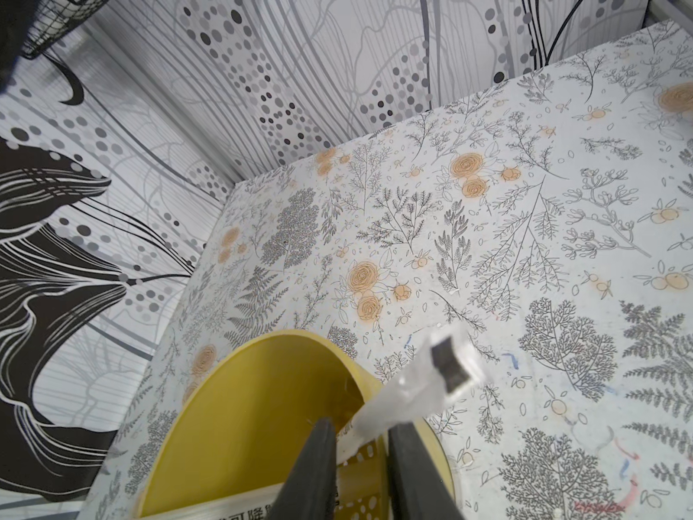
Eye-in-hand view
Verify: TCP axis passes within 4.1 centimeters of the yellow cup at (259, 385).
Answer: No
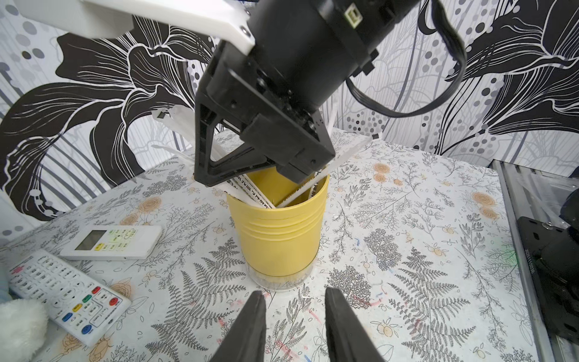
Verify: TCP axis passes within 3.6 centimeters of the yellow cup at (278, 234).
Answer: No
